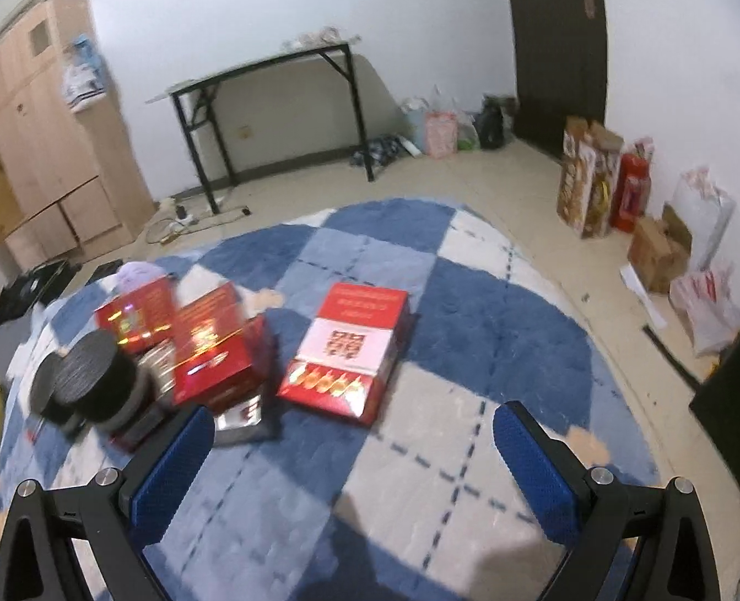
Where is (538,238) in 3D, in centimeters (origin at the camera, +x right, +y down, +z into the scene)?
(56.4, -20.9, 104.7)

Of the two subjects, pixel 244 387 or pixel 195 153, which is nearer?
pixel 244 387

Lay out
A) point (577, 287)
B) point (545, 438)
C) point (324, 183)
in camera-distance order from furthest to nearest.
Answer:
point (324, 183), point (577, 287), point (545, 438)

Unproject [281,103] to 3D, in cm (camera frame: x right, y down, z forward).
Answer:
(-45.0, -103.5, 155.3)

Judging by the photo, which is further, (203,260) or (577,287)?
(577,287)

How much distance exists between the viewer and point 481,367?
0.20 metres

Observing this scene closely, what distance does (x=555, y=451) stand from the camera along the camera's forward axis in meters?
0.08

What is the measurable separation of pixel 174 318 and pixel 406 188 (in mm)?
1314

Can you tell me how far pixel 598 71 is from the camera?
889 millimetres

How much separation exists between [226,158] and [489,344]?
1887 mm

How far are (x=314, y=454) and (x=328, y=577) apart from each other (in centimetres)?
7.4

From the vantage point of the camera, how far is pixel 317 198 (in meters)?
1.47

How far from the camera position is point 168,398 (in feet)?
0.69

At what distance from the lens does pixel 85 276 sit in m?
1.38

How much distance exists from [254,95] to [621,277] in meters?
1.81

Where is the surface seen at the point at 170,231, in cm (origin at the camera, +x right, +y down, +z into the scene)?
(-98.5, -35.2, 149.0)

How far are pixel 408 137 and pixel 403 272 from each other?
1614mm

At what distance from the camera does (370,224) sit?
1.122 feet

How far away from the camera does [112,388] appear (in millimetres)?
178

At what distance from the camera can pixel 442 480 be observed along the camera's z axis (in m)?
0.16

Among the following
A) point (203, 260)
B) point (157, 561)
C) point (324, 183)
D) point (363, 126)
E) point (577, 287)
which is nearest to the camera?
point (157, 561)

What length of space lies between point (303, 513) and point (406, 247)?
0.23 m

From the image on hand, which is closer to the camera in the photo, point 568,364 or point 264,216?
point 568,364
